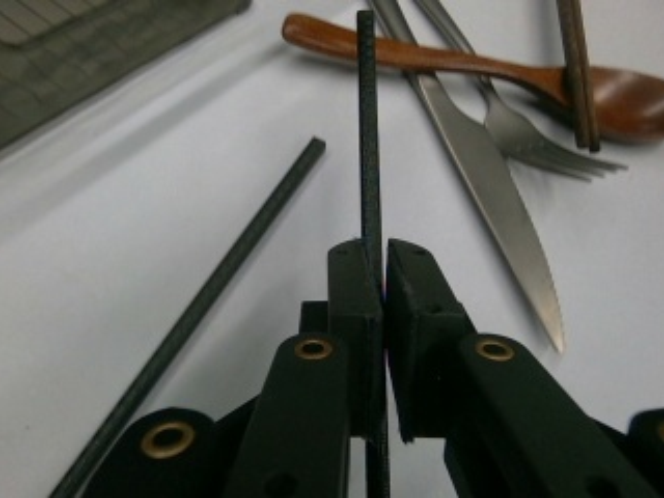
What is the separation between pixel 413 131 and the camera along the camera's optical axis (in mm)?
191

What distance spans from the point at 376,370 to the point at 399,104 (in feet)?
0.479

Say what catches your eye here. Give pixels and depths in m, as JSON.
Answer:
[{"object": "steel knife", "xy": [492, 198], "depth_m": 0.170}, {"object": "thin black chopstick", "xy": [368, 125], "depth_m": 0.125}, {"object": "fork", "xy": [528, 140], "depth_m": 0.188}]

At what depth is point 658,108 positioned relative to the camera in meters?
0.188

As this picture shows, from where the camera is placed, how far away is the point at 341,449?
52 millimetres

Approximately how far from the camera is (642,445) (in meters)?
0.056

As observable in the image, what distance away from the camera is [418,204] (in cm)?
17.3

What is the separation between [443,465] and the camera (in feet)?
0.406

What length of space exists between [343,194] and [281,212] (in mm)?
25

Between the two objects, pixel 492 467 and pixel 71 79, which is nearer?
pixel 492 467

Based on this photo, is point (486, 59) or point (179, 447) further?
point (486, 59)

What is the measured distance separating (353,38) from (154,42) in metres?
0.084

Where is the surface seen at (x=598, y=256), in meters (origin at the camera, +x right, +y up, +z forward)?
(0.100, -0.003, 0.167)

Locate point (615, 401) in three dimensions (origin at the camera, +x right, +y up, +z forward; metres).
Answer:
(0.090, -0.048, 0.141)

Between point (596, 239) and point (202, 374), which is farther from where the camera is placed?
point (596, 239)

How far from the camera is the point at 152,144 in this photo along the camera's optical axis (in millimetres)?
178

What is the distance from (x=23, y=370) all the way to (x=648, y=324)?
20.3 centimetres

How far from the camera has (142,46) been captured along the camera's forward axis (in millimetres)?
184
